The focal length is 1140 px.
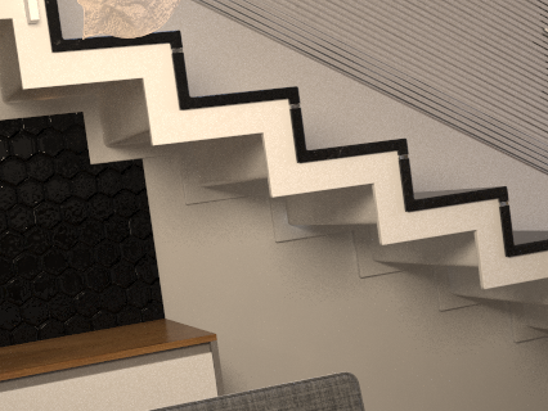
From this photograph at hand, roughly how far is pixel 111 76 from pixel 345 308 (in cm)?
149

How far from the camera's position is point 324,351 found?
3975 millimetres

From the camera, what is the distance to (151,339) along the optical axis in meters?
3.28

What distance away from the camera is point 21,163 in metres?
3.63

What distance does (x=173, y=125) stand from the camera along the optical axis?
9.49 feet

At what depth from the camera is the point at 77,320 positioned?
368 cm

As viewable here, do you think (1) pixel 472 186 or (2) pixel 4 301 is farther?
(1) pixel 472 186

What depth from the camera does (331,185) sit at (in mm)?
3029

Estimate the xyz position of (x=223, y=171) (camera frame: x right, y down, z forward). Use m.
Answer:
(-0.16, -0.10, 3.53)

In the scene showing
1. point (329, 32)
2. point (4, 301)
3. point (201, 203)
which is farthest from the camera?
point (201, 203)

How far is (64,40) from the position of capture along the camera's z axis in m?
2.80

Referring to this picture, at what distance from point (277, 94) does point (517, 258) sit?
0.85 m

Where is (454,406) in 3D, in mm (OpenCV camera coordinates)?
(664, 740, 4136)

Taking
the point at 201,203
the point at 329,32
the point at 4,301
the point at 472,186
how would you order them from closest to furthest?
the point at 329,32 < the point at 4,301 < the point at 201,203 < the point at 472,186

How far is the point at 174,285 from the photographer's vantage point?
3.80m

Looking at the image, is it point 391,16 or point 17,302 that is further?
point 17,302

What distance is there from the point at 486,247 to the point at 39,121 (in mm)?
1471

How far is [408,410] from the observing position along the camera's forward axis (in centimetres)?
408

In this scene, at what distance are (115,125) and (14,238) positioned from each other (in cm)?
49

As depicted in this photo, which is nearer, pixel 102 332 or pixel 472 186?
pixel 102 332

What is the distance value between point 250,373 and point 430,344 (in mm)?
691

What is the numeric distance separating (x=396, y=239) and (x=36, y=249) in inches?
47.9

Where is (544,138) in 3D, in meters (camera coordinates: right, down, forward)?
(0.76, -0.19, 3.19)
